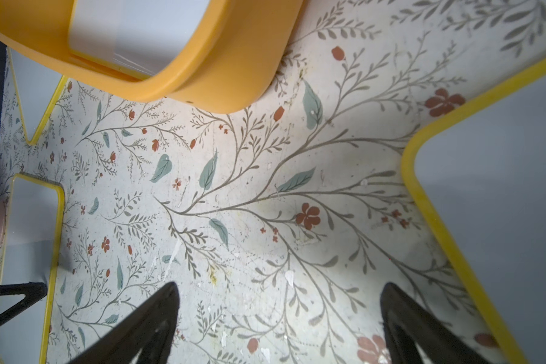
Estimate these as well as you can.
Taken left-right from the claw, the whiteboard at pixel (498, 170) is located 98 mm right.
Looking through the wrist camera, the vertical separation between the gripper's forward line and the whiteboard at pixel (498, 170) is 50 mm up.
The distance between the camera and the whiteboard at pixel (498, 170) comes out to 93 mm.
